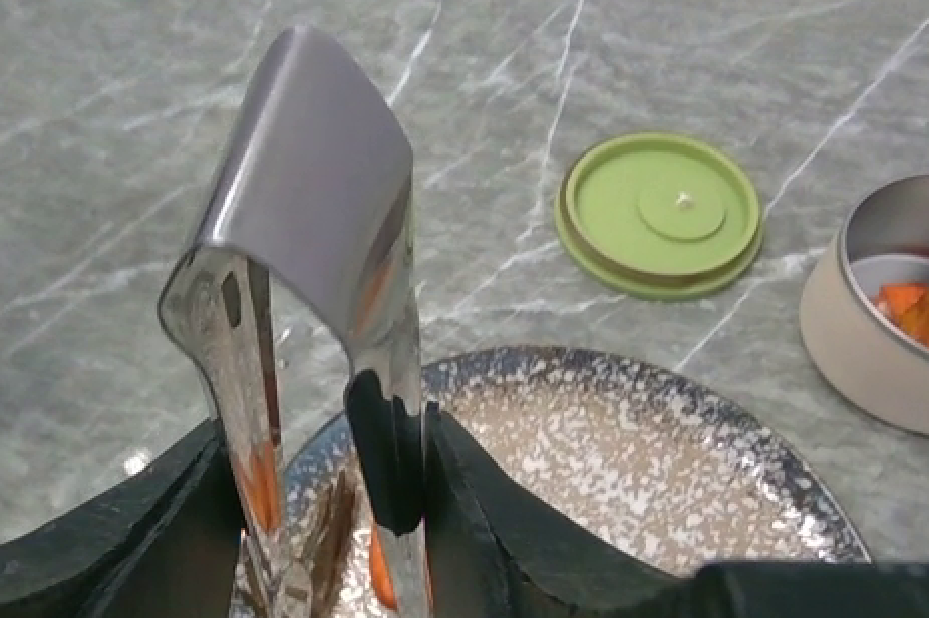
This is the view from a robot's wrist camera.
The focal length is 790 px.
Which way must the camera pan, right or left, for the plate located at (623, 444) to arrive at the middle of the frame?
right

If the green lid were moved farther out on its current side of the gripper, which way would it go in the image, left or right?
right

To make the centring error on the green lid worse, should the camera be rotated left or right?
left

